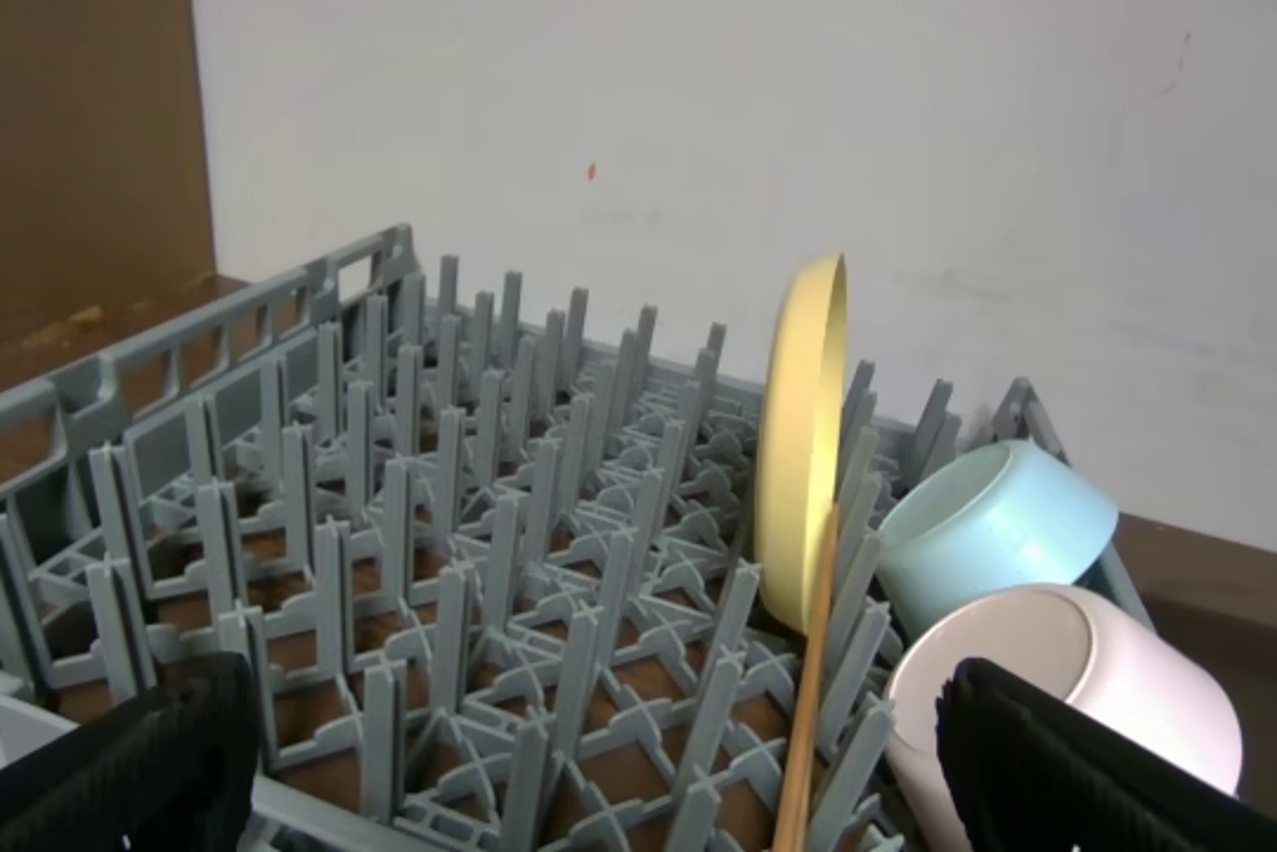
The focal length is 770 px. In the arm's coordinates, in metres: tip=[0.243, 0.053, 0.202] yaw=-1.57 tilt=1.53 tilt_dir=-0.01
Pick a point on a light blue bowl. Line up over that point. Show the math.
Light blue bowl: at (1003, 524)
Spot straight below the gripper: below the picture
Offset right in the picture: about 0.196 m
Offset up in the picture: about 0.210 m
Picture right, in the arm's axes = (cos(yaw), sin(yaw)) = (cos(-1.57), sin(-1.57)) = (0.001, -1.000)
Picture up, in the arm's axes = (-sin(yaw), cos(yaw)) = (1.000, 0.001)
Move = offset right * picture right + offset up * picture up = 0.196 * (0.001, -1.000) + 0.210 * (1.000, 0.001) = (0.210, -0.196) m
Goal = tip + move = (0.243, 0.053) + (0.210, -0.196) = (0.453, -0.143) m
Distance to move = sqrt(0.210^2 + (-0.196)^2) = 0.287 m
Lined up before moving (within 0.02 m)? 0.287 >= 0.02, so no
